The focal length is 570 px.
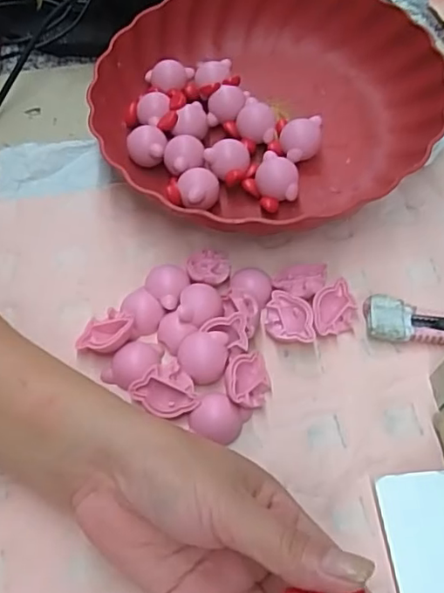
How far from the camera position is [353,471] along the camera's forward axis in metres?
0.314

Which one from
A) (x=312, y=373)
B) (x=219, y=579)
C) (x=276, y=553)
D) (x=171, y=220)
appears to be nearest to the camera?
(x=276, y=553)

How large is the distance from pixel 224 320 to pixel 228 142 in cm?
13.8

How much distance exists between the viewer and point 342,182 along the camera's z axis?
0.406 metres

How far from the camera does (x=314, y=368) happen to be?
0.345 metres

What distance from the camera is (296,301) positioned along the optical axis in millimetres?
351

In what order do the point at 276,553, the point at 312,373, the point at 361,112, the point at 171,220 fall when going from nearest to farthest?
1. the point at 276,553
2. the point at 312,373
3. the point at 171,220
4. the point at 361,112

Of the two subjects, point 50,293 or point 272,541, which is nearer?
point 272,541

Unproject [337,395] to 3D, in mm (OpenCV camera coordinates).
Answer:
(66, 56, 336)

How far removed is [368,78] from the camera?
17.89 inches

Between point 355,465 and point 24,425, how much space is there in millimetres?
173

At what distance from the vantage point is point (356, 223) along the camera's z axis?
1.311 ft

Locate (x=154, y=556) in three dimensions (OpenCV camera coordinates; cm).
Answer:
(-3.0, 11.4, 26.0)

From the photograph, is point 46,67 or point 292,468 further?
point 46,67

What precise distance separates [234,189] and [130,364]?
0.149m

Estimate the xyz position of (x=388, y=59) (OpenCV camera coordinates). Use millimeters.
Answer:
(132, -187, 443)

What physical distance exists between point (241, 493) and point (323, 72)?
1.194 ft

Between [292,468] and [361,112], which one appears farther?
[361,112]

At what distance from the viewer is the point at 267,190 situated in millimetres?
392

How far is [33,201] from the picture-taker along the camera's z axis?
1.302ft

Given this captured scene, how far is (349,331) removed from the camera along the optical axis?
0.355 m

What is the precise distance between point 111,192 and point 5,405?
184mm

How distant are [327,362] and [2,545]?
20.1 cm
